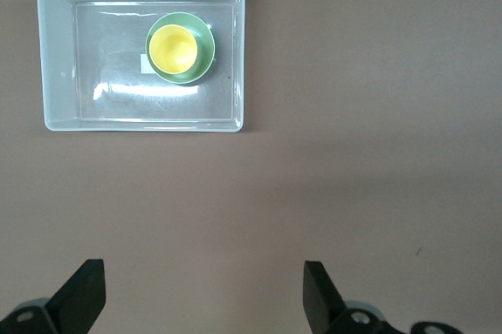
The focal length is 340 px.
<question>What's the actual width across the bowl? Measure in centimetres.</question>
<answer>11.7</answer>
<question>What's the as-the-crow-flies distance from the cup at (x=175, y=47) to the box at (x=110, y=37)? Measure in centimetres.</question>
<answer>15.0</answer>
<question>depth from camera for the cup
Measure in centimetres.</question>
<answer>55.6</answer>
